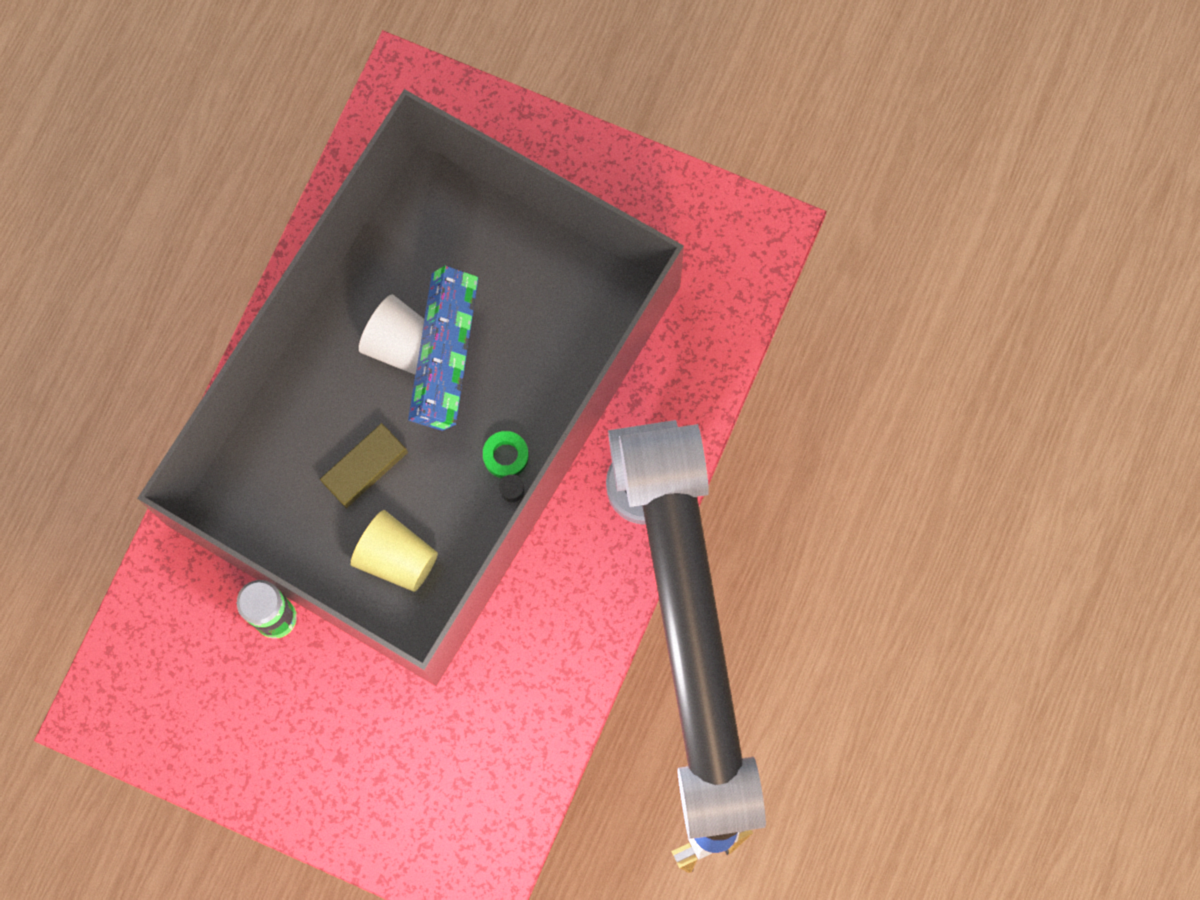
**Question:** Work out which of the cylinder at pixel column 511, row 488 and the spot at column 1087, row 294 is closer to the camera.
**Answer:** cylinder at pixel column 511, row 488

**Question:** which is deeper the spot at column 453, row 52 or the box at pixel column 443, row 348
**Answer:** spot at column 453, row 52

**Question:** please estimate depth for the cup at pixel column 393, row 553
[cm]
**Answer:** 264

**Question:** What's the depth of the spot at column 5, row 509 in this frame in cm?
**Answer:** 337

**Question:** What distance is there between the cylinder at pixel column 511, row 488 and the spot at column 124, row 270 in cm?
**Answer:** 104

